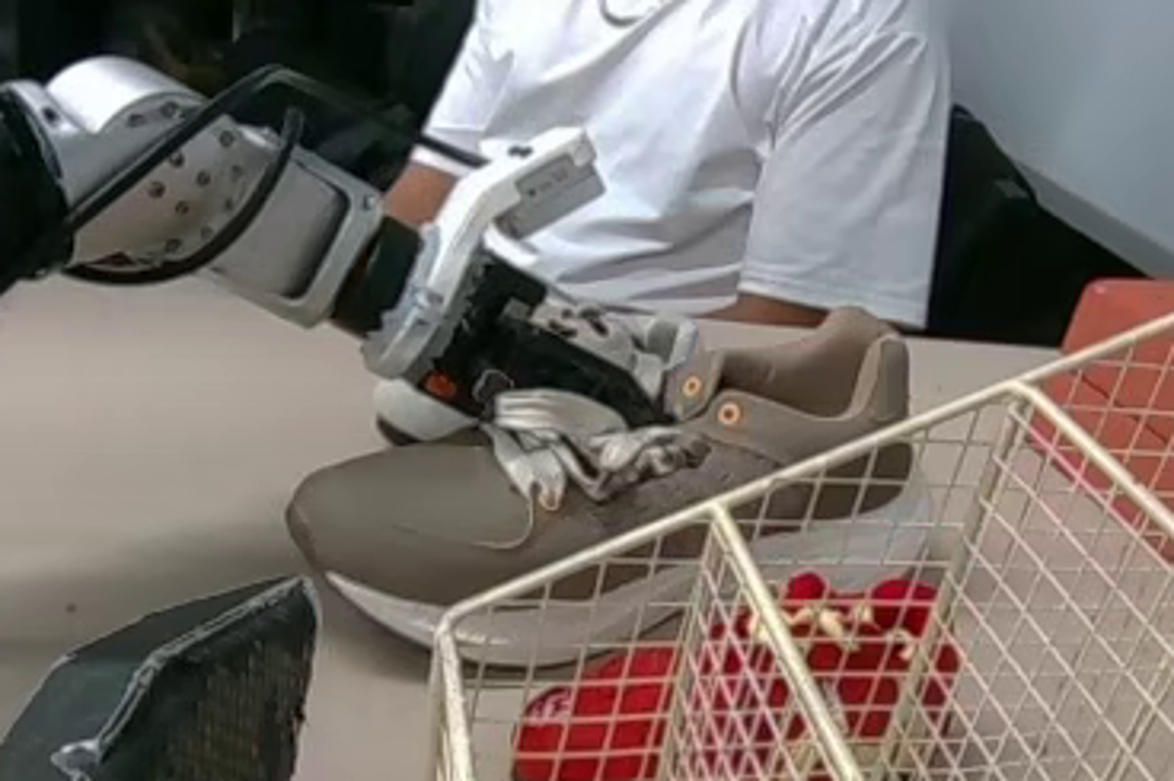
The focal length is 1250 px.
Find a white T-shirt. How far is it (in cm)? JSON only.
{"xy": [770, 113], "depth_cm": 90.5}
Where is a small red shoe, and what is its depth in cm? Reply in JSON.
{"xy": [591, 741], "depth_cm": 36.0}
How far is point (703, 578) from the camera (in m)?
0.30
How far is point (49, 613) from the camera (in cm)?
42.3
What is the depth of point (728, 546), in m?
0.29
